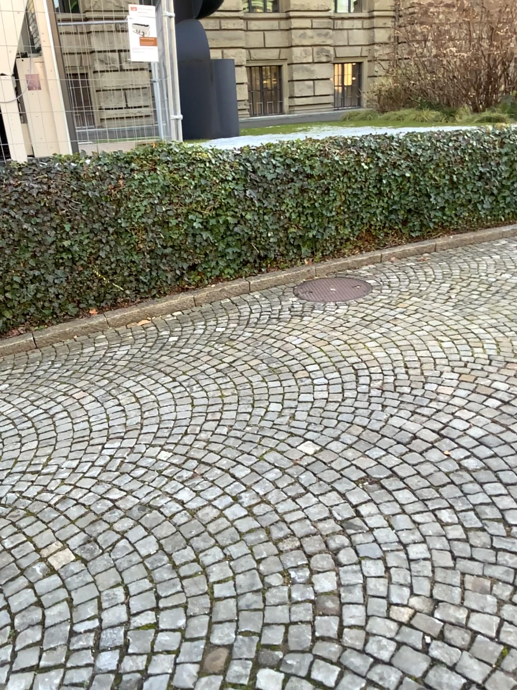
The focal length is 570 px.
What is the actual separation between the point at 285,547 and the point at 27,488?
1462mm

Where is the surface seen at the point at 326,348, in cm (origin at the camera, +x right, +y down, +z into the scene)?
(51, 8, 425)

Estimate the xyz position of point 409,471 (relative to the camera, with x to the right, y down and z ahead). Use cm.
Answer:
(75, 66, 280)

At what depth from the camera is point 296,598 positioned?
210cm

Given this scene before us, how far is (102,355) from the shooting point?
455 centimetres

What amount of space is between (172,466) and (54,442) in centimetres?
84

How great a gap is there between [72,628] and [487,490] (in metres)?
1.85

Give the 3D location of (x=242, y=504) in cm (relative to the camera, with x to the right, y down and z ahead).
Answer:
(-7, 79, 269)

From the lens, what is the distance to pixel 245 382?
3.85m

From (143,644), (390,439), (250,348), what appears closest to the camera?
(143,644)

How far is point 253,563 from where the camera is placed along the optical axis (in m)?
2.31

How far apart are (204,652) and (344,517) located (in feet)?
2.86

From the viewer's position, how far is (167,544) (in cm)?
247

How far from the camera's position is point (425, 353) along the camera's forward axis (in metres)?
4.01

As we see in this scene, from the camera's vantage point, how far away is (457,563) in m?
2.20

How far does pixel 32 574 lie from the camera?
2385 millimetres

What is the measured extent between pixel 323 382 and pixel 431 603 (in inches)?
72.8

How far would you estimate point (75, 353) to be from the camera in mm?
4660

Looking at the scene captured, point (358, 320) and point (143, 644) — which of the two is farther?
point (358, 320)

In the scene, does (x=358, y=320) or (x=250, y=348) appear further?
(x=358, y=320)

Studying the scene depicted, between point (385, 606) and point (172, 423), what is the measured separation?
5.84 feet

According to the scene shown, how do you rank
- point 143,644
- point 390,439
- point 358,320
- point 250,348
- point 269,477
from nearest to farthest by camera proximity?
point 143,644
point 269,477
point 390,439
point 250,348
point 358,320
